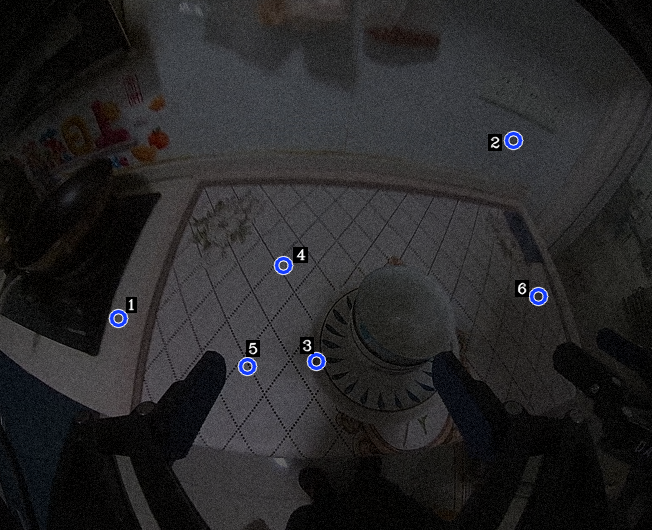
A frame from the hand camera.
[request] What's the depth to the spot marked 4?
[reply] Approx. 42.8cm.
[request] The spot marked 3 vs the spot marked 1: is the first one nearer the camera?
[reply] Yes.
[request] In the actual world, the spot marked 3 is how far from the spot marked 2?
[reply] Approx. 64.8cm.
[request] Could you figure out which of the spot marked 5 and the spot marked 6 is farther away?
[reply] The spot marked 6.
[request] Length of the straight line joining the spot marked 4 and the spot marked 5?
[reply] Approx. 17.4cm.
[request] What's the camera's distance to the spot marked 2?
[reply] Approx. 45.7cm.
